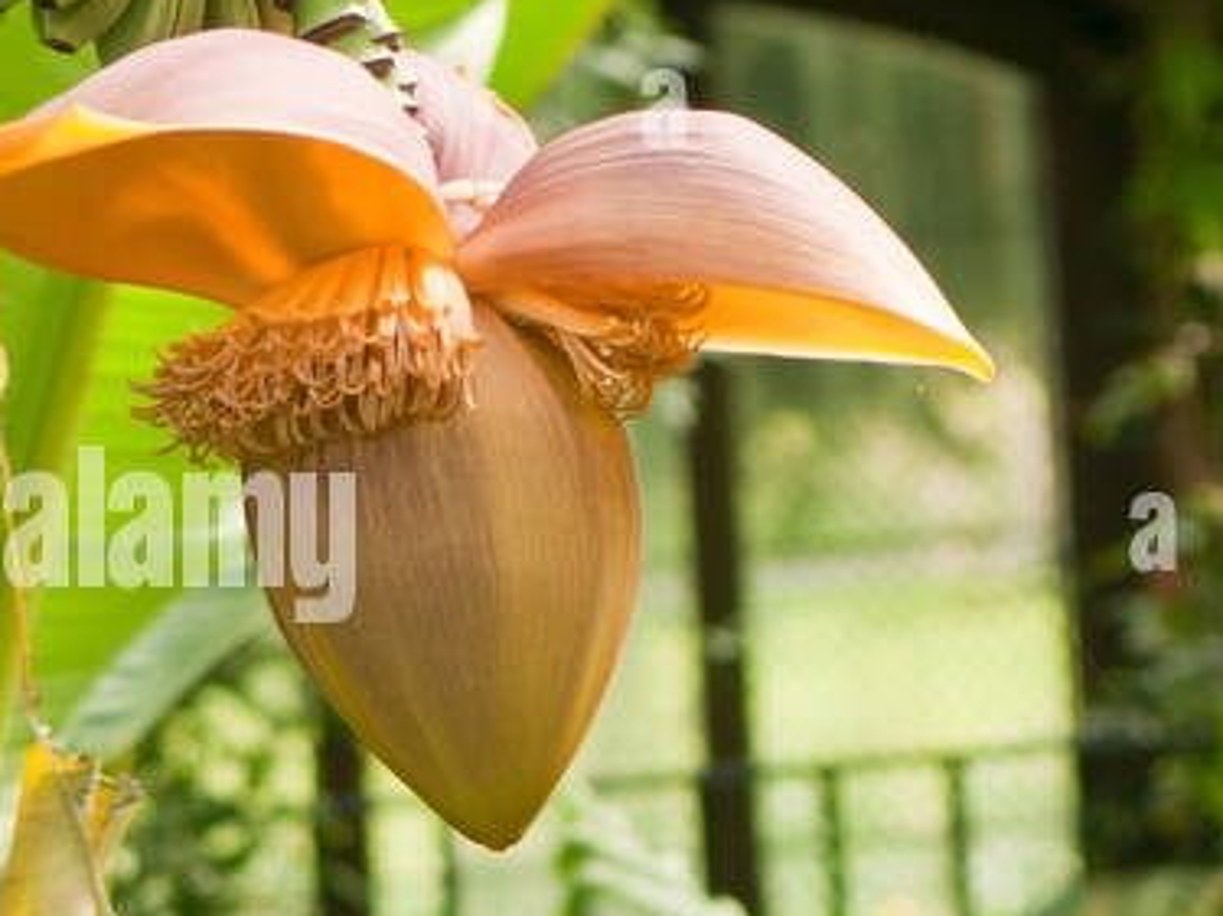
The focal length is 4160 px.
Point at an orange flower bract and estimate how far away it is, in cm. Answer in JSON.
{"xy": [445, 350], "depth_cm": 139.0}
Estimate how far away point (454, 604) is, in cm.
140.3
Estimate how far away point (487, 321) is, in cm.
141.2
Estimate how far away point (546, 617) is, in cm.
140.6
